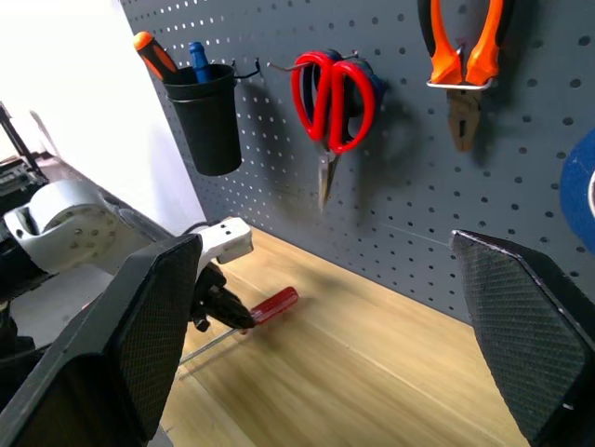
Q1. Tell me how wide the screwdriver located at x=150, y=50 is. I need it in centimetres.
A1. Approx. 2.5 centimetres.

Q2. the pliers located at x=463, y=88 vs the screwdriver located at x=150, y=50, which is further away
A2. The screwdriver.

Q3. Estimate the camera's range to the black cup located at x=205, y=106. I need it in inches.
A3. Approx. 15.9 inches.

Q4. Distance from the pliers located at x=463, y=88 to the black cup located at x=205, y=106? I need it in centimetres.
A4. Approx. 26.4 centimetres.

